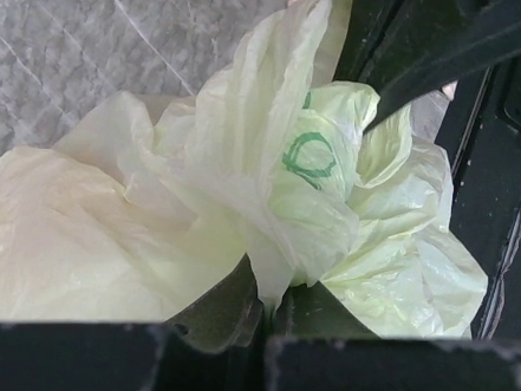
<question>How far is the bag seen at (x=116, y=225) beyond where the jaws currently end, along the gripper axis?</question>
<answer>~1.6 centimeters</answer>
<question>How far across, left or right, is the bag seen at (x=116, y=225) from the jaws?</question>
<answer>6.1 centimeters to the left</answer>
